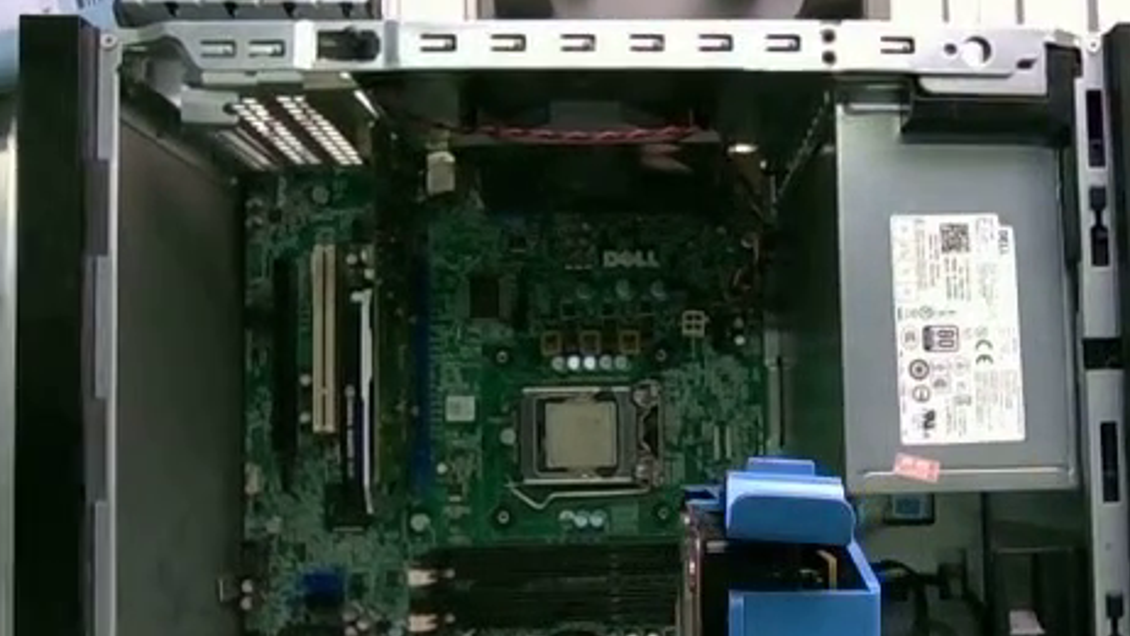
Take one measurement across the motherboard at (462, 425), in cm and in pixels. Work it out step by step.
Actual span ≈ 24.2 cm
Edge pixels: (245, 423), (763, 429)
Span in the image = √((763 − 245)² + (429 − 423)²) = 518 px
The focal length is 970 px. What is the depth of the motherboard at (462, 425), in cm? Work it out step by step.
Depth = focal length × actual span / span in the image = 970 × 24.2 / 518 = 45.3 cm
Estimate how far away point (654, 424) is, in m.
0.46
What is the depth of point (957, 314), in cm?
32.7
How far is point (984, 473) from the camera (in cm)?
32.4
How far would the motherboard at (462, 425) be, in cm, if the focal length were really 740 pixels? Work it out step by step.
Depth = focal length × actual span / span in the image = 740 × 24.2 / 518 = 34.6 cm
